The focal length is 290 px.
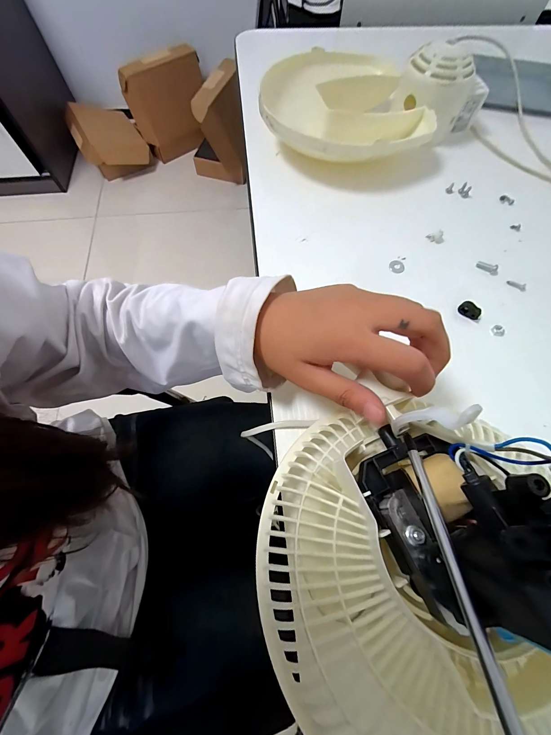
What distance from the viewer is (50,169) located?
4.073 ft

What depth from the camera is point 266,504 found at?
7.73 inches

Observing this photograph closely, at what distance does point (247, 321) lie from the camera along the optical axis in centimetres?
19.8

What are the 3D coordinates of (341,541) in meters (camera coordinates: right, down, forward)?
(0.036, 0.094, 0.155)

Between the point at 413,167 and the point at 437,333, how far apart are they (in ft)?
1.12

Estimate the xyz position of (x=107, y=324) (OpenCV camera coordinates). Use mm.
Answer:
(-154, -40, 262)

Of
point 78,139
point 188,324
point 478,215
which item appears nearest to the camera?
point 188,324

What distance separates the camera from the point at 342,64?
38.3cm

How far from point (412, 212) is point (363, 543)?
34.2 cm

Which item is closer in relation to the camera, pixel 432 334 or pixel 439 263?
pixel 432 334

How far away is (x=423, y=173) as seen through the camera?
363mm

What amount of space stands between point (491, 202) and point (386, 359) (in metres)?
0.33

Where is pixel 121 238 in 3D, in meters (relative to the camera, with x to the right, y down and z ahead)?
(-0.719, -0.602, 1.328)

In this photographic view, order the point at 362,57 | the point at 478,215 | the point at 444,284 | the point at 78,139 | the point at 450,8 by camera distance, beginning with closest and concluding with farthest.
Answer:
the point at 444,284
the point at 478,215
the point at 362,57
the point at 450,8
the point at 78,139

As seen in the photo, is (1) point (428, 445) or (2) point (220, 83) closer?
(1) point (428, 445)

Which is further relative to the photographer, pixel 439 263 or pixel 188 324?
pixel 439 263

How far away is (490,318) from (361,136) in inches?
10.26

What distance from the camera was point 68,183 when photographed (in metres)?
1.32

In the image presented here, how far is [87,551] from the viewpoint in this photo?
0.29 meters

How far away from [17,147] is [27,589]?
165.7 centimetres

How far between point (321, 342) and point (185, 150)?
178.6 cm

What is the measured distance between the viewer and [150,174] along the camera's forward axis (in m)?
1.36

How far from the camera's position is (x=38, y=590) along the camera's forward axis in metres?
0.22
